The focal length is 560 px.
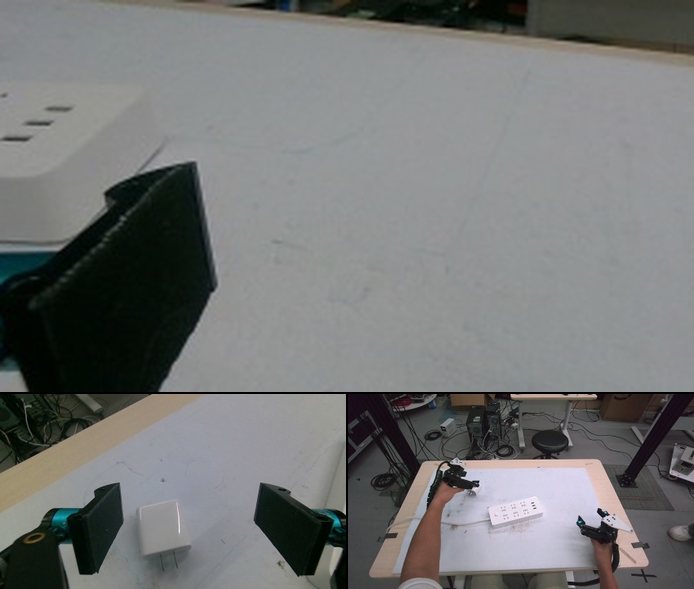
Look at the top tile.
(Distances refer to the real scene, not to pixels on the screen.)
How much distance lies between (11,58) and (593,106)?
390mm

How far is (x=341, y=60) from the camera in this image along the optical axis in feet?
1.27

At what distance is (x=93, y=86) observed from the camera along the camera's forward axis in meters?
0.28

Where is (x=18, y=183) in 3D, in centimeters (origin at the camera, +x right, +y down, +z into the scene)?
(-11.4, -0.4, 21.0)

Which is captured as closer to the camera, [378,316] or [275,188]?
[378,316]

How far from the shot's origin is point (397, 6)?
176.7cm

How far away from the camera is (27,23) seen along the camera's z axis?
1.606 ft

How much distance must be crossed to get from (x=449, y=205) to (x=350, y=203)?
42 mm

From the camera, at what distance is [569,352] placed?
16.0cm

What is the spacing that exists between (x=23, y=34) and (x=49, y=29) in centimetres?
1.9

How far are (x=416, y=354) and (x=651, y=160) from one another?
167mm

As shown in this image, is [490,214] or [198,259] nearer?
[198,259]

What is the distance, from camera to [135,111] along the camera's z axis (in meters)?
0.26

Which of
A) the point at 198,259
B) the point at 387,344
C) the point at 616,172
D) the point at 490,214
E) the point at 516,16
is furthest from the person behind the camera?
the point at 516,16

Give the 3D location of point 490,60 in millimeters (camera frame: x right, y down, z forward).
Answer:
(99, -93, 377)

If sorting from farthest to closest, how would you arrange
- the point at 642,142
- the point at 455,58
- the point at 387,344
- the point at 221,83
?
1. the point at 455,58
2. the point at 221,83
3. the point at 642,142
4. the point at 387,344

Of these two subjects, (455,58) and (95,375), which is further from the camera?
(455,58)

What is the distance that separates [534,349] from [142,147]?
19.5cm

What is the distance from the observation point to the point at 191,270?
0.09m

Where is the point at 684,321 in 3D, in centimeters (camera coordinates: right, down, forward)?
(10.9, 4.1, 16.6)

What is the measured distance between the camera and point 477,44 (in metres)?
0.41

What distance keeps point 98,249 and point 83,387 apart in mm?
16

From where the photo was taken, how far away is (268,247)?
0.21 m
